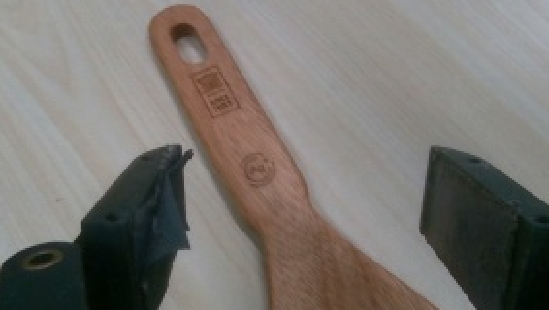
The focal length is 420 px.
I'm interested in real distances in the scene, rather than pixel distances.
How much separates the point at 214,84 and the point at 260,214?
0.166 feet

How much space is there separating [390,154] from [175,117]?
80mm

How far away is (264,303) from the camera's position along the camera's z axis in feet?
0.437

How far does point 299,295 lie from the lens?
127mm

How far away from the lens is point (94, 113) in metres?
0.155

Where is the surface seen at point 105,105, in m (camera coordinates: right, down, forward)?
(-0.063, -0.019, 0.156)

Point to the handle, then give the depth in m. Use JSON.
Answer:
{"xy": [243, 154], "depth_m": 0.142}

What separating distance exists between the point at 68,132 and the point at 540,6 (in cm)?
20.1

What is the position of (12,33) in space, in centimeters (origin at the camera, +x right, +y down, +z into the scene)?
(-10.6, -4.9, 16.6)

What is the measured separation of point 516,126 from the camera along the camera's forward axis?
16.1cm

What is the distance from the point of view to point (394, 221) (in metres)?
0.145

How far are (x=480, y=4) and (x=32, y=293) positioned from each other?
0.194 metres

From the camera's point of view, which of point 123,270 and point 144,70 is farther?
point 144,70

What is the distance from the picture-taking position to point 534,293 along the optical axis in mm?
68

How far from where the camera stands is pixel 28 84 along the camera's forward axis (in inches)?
6.24

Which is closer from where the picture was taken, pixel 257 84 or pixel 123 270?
pixel 123 270

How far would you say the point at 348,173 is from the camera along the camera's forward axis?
151 mm
